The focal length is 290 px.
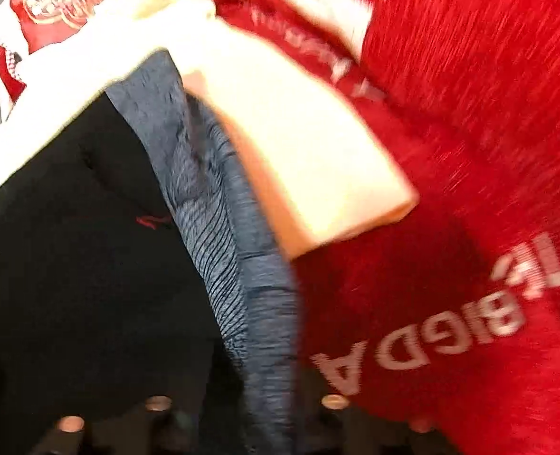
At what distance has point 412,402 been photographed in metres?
0.119

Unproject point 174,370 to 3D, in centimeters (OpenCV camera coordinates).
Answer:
(-4.4, 5.9, 10.6)

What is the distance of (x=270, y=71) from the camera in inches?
7.91

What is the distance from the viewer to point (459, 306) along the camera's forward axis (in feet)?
0.475

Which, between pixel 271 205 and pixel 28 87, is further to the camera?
pixel 28 87

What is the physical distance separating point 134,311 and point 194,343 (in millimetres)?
32

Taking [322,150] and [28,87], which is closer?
[322,150]

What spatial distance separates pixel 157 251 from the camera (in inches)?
4.92

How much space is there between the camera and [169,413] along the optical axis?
64 mm

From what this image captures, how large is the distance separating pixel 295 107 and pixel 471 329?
17.2 centimetres

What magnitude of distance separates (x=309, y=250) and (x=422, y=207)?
0.080 m

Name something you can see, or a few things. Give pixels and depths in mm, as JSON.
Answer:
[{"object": "black pants", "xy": [85, 282], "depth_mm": 118}, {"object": "cream cloth", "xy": [299, 150], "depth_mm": 162}, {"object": "waistband", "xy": [232, 254], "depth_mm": 114}]

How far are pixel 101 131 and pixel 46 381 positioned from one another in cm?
15.0

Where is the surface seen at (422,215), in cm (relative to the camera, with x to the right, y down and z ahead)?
(8.5, -1.0, 16.1)

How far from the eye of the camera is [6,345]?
100 millimetres

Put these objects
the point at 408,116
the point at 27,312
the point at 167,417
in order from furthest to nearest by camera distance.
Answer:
1. the point at 408,116
2. the point at 27,312
3. the point at 167,417

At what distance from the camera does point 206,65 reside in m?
0.212

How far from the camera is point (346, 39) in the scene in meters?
0.187
